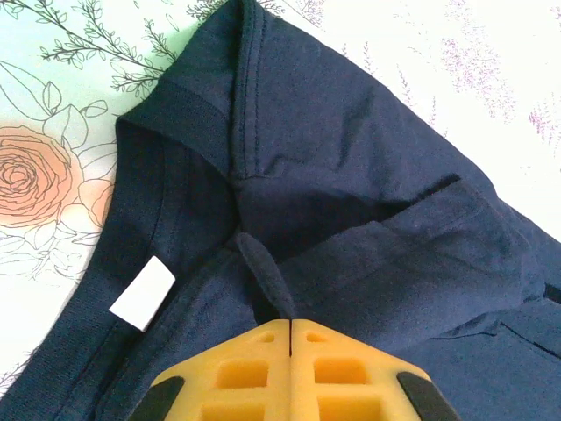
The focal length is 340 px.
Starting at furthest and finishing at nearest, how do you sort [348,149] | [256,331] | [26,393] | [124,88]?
1. [348,149]
2. [124,88]
3. [26,393]
4. [256,331]

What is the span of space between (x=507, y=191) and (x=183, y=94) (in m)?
0.291

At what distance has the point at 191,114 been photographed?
15.8 cm

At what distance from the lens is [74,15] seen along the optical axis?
0.141m

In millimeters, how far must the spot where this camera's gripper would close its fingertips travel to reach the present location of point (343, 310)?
67

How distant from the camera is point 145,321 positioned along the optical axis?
143mm

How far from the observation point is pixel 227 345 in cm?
7.6

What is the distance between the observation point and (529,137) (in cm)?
33.1

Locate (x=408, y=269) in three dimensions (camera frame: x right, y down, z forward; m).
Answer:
(0.066, 0.031, 0.178)

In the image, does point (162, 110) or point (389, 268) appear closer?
point (162, 110)

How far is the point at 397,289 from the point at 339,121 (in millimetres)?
96

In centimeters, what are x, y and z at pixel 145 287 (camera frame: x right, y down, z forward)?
(-5.8, 3.2, 14.3)

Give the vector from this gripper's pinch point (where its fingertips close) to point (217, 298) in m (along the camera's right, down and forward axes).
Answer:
(-0.031, 0.005, 0.058)

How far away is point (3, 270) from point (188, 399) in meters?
0.112

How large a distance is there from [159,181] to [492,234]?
7.59 inches

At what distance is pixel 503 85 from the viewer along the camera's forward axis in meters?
0.312

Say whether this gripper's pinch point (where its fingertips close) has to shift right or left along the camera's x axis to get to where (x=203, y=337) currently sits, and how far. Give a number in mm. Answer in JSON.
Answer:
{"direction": "left", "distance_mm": 37}

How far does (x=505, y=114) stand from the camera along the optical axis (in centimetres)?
31.1

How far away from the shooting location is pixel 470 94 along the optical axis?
0.284 metres

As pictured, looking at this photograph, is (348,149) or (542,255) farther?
(542,255)

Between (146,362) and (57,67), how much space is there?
4.94 inches

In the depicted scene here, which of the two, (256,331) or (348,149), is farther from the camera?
(348,149)

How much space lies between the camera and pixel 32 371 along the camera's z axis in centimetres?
12.7

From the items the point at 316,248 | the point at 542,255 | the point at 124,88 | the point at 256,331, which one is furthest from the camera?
the point at 542,255

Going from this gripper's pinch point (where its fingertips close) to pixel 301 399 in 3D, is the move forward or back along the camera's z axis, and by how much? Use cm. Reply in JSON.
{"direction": "back", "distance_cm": 3.8}

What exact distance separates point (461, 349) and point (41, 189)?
27.9 centimetres

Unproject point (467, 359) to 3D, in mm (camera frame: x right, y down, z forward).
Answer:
(138, 111, 254)
